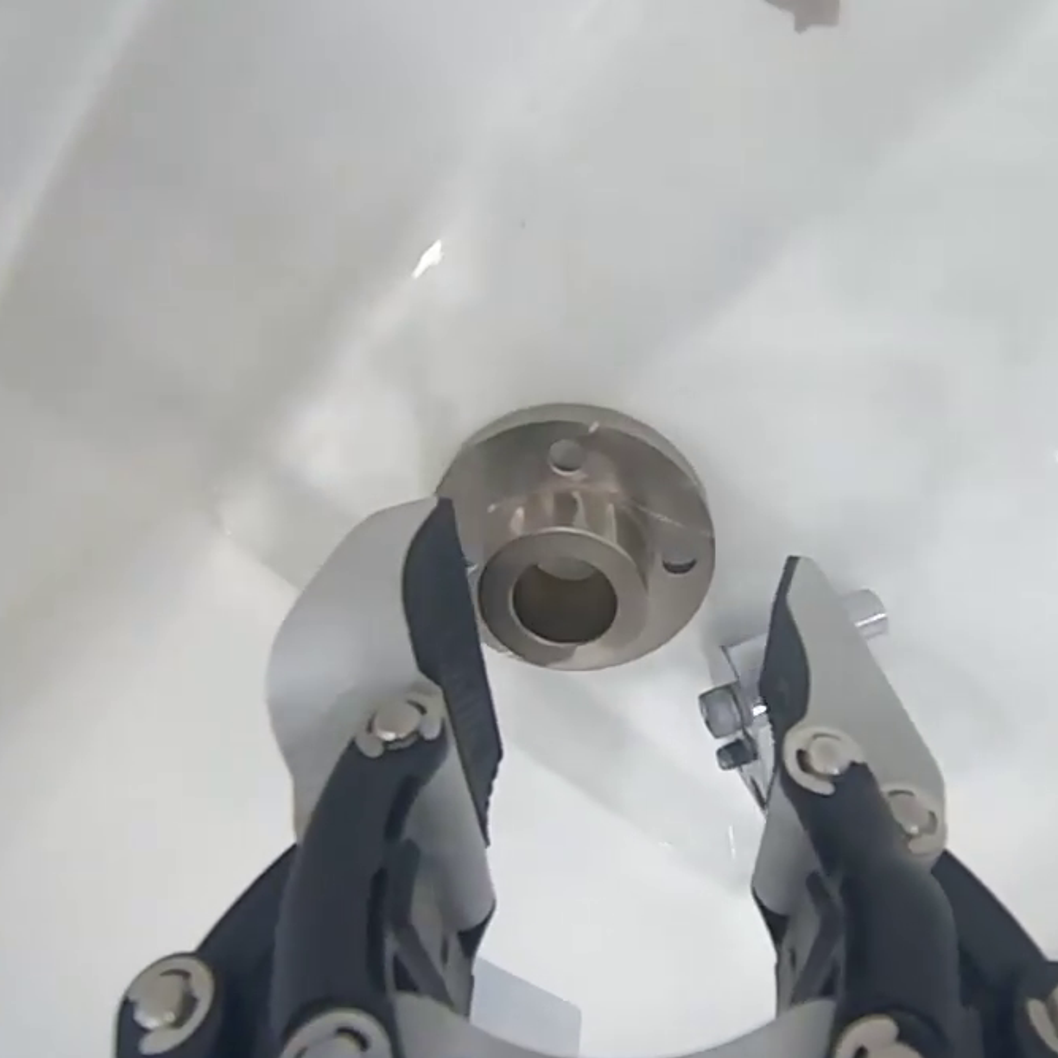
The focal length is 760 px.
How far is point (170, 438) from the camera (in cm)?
13.9
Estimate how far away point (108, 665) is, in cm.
16.8
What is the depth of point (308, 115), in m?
0.11
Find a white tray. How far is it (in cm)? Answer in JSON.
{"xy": [1001, 211], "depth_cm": 11.7}
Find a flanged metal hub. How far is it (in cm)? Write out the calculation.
Position in the image: (578, 525)
Opposite edges: (540, 406), (628, 660)
Apparent size = sqrt((628 - 540)^2 + (660 - 406)^2) = 269 px
Actual size ≈ 4.9 cm
Depth = focal length * actual size / apparent size = 760 * 4.9 / 269 = 13.8 cm
